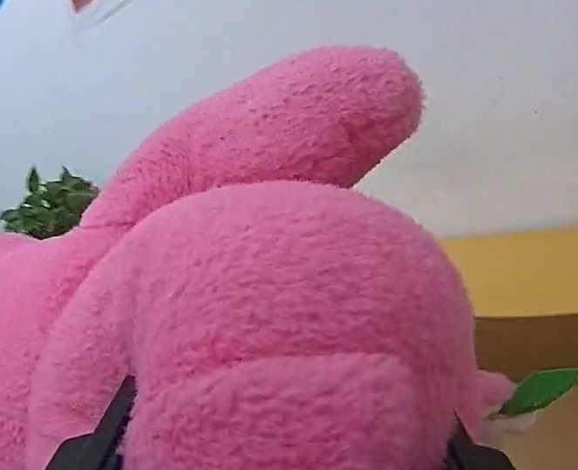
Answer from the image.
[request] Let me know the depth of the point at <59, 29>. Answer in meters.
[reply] Roughly 1.228 meters from the viewpoint.
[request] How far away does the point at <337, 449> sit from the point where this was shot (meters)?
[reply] It's 0.086 meters away.
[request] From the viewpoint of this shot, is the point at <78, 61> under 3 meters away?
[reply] yes
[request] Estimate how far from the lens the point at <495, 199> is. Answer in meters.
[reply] It's 0.864 meters away.
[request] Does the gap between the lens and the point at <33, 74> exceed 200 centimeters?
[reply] no
